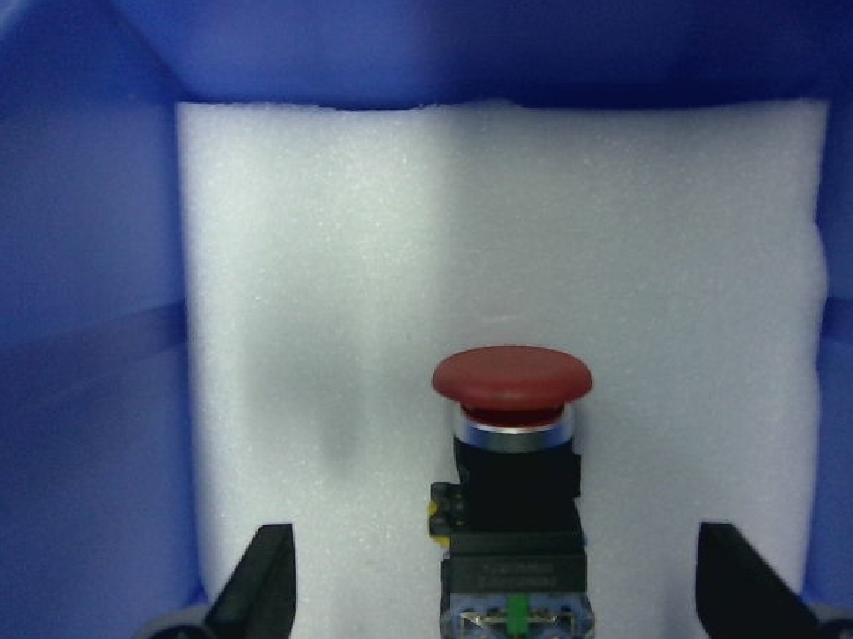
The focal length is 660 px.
Which way must you shift to be aligned with the blue plastic bin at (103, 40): left or right? Reply in plain English.
=> That's left.
Is the white foam within 2 inches of the gripper's line of approach? (Y/N)
=> N
sideways + vertical offset from gripper axis to the red button
Use inches. Reply in plain English.
=> Roughly 0.1 inches to the right and 1.6 inches up.
What is the projected distance from the fingertips to the white foam along the approach direction? Use inches. Reply in plain English.
=> Approx. 1.0 inches.
Quick one: depth of the blue plastic bin? Use inches. Reply in plain English.
=> The depth is 5.6 inches.
